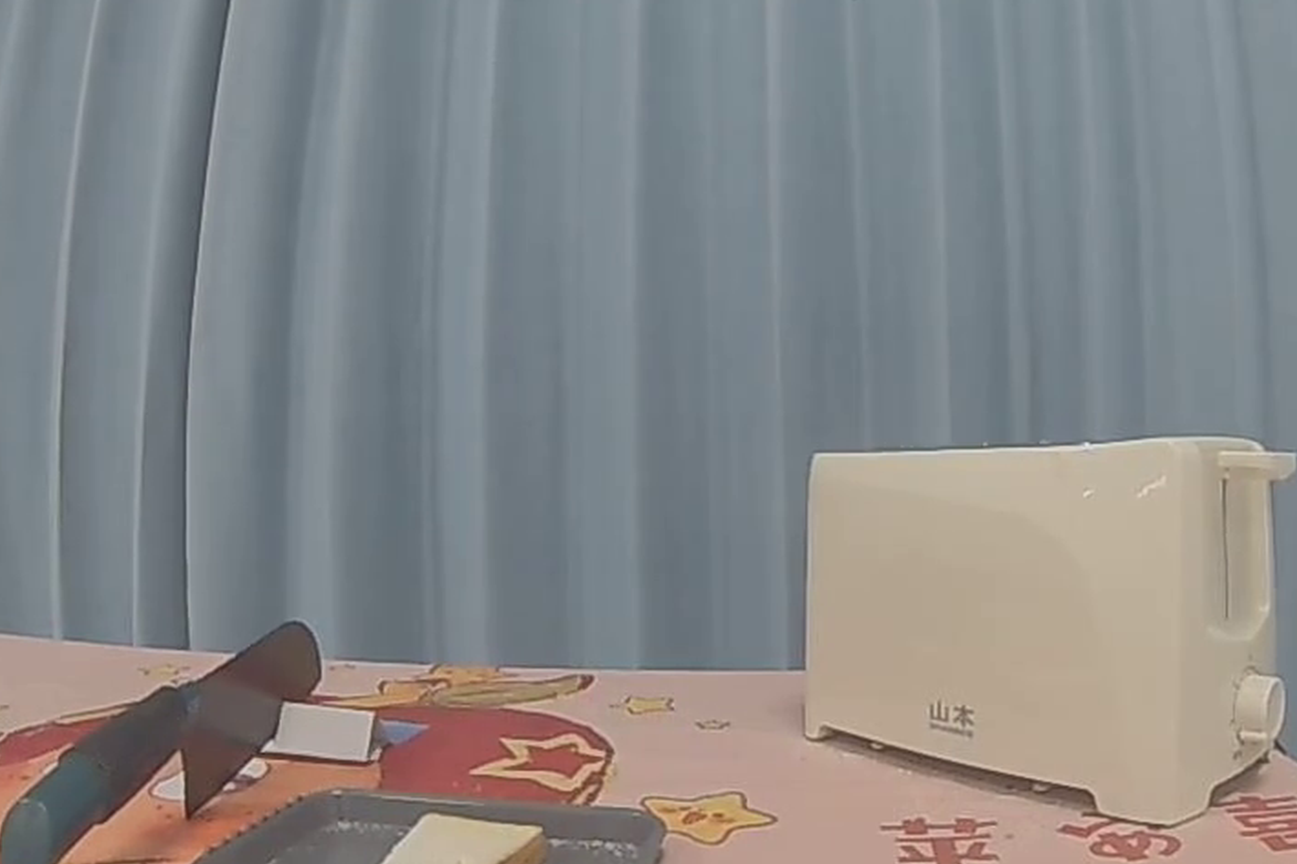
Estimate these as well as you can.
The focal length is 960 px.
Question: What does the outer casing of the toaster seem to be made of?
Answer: Glossy plastic

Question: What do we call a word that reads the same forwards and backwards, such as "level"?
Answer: A word that reads the same in both directions is called a palindrome.

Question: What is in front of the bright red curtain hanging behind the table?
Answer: The curtain is blue-grey rather than bright red, and the table with a toaster on it is in front.

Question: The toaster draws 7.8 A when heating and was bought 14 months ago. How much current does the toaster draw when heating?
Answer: 7.8 A

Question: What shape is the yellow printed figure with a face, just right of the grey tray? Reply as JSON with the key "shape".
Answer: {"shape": "star"}

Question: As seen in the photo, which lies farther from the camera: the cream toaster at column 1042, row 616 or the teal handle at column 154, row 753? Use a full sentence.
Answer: When the cream toaster at column 1042, row 616 and the teal handle at column 154, row 753 are compared by camera distance, the farther is the cream toaster.

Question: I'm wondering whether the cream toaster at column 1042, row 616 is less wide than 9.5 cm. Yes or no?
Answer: no

